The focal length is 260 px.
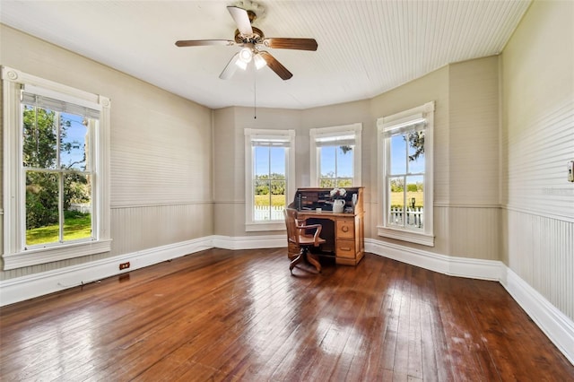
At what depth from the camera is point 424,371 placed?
64.6 inches

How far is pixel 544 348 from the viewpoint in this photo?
189 centimetres

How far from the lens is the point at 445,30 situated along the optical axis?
271cm

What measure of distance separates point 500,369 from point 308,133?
14.2 feet

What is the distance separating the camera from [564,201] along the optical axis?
6.33ft

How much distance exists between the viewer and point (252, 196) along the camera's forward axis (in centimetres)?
515

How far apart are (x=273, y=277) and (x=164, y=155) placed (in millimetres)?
2734

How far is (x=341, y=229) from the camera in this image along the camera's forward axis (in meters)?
4.01

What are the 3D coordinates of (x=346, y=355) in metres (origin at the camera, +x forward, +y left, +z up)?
(1.80, -0.42, -1.15)

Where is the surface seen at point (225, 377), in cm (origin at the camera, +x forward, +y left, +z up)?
(161, 38, -116)

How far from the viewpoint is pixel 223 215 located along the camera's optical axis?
5250 millimetres

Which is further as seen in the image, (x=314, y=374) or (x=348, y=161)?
(x=348, y=161)

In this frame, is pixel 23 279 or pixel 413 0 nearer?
pixel 413 0

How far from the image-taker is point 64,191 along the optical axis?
3.11 m

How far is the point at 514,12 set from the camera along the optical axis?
8.02ft

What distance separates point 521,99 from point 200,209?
4.96 m

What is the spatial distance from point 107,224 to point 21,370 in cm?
208

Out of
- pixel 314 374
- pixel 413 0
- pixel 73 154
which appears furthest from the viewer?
pixel 73 154

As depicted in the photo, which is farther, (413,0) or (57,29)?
(57,29)

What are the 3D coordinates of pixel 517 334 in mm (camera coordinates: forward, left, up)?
(2062, -1852, -1154)

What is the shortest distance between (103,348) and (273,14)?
313 centimetres

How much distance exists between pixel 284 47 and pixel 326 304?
255 centimetres

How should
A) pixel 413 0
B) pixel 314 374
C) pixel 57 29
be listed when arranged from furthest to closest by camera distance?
pixel 57 29 > pixel 413 0 > pixel 314 374
